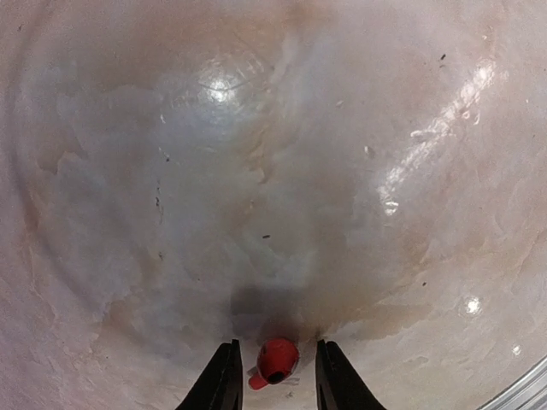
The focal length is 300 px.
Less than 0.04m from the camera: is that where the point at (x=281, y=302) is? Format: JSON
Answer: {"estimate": false}
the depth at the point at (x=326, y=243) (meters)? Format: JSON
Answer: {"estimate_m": 0.084}
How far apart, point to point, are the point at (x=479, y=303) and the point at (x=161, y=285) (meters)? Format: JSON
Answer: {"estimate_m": 0.113}
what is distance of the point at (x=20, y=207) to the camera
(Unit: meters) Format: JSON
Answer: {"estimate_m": 0.089}
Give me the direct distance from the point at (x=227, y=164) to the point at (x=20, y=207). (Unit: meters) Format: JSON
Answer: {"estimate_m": 0.089}
